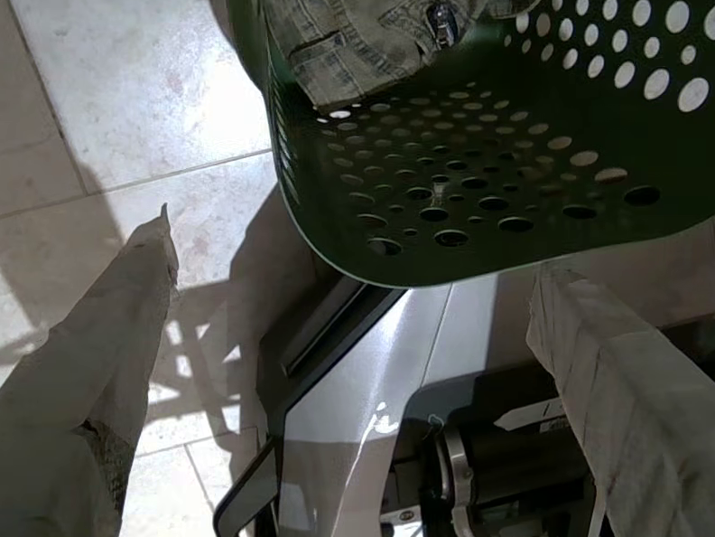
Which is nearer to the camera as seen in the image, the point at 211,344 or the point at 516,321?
the point at 516,321

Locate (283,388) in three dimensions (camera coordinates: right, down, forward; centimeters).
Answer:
(-6.0, 9.6, 46.0)

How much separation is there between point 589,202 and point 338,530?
1.054 feet

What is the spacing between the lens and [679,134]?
37.7cm

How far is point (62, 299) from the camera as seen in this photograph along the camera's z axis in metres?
0.629

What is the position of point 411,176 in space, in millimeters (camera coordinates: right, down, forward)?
(36, -64, 419)

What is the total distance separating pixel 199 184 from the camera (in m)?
0.606

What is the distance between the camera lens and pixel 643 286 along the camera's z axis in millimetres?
436

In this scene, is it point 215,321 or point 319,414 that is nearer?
point 319,414

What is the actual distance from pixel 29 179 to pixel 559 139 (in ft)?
1.610

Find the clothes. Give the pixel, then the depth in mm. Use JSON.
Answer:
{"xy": [356, 19], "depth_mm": 467}

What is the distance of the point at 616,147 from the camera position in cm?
40.5

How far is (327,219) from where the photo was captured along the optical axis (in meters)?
0.335

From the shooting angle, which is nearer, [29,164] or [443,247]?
[443,247]

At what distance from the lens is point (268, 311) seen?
0.695 m

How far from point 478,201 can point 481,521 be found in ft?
1.192

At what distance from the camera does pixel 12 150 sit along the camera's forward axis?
0.549 meters

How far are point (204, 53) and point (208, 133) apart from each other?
7.5 cm
